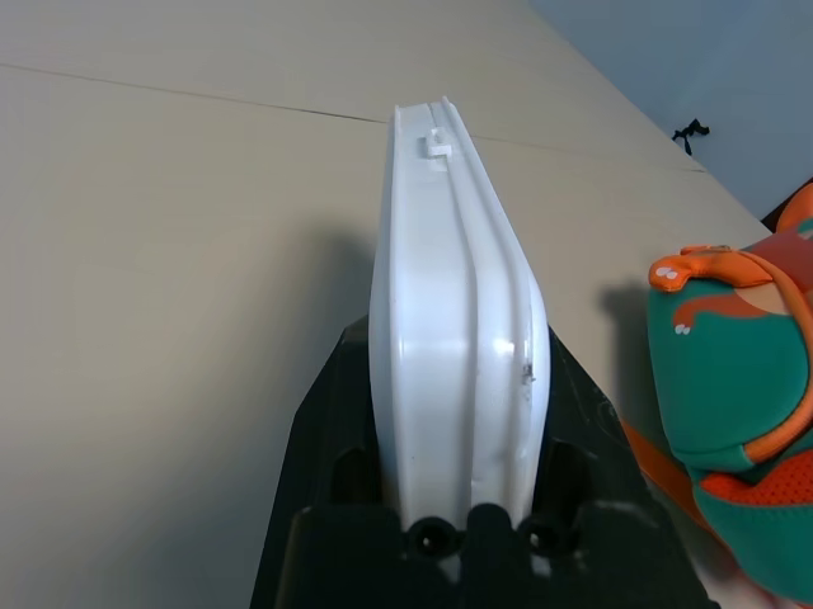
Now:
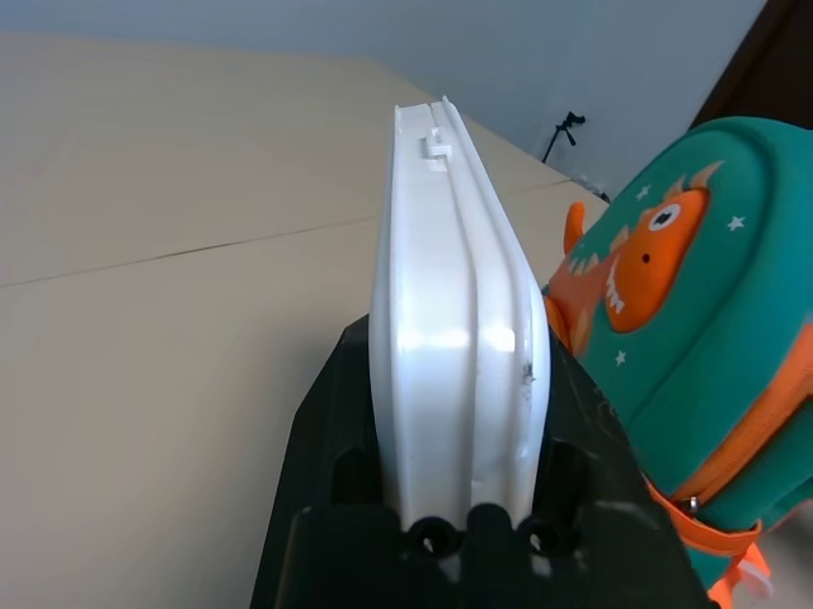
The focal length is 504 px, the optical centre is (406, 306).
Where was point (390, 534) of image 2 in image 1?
on the gripper
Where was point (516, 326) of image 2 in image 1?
moved
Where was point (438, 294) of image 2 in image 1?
moved
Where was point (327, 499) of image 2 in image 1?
on the gripper
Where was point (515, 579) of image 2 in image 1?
on the gripper
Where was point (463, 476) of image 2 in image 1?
moved
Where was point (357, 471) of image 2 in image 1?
on the gripper
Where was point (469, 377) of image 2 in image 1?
moved
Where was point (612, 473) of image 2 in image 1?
on the gripper
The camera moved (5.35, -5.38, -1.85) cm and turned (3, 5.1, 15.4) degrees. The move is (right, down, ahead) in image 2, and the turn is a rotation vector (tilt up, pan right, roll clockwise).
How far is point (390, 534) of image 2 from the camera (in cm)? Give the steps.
In image 1: it moves with the camera, so can't triangulate
Depth by eye ≈ 6.0 cm
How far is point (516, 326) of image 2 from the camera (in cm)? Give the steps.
In image 1: it moved, so can't triangulate
Depth by eye ≈ 7.5 cm
